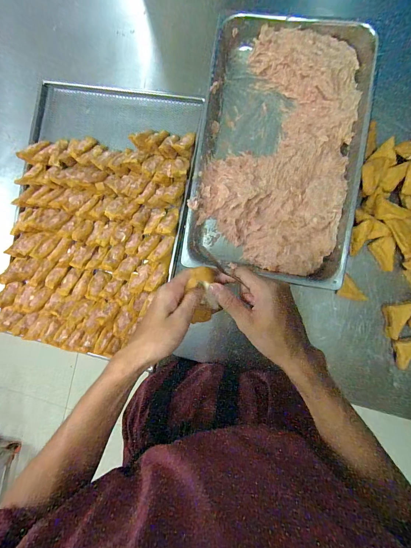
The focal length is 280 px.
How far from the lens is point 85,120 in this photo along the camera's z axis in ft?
2.413

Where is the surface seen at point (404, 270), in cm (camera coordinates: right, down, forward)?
(41.3, -0.6, 58.0)

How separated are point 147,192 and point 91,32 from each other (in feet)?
2.332

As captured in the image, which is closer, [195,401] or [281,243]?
[195,401]

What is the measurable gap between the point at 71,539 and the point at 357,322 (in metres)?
0.592

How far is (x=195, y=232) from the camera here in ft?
1.972

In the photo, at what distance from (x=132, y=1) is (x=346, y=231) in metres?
0.982

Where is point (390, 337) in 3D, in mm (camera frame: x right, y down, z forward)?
(390, 133, 590)

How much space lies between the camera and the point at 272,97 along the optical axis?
631 mm

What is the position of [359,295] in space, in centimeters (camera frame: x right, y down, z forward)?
(32.8, 4.5, 59.5)

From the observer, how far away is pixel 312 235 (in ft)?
1.872

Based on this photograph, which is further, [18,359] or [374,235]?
[18,359]

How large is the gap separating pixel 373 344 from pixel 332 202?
1.033ft

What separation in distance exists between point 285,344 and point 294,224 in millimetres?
323

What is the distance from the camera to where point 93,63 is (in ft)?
3.164

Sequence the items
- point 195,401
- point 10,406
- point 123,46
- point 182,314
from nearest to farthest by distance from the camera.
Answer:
point 182,314 < point 195,401 < point 123,46 < point 10,406

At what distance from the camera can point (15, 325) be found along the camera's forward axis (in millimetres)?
652

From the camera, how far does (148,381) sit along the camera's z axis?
57.0 centimetres

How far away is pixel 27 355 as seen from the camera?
2027 mm

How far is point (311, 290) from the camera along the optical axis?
24.20 inches

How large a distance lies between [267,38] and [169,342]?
64.9 cm

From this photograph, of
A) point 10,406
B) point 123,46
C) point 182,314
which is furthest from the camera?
point 10,406

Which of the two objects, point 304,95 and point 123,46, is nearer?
point 304,95
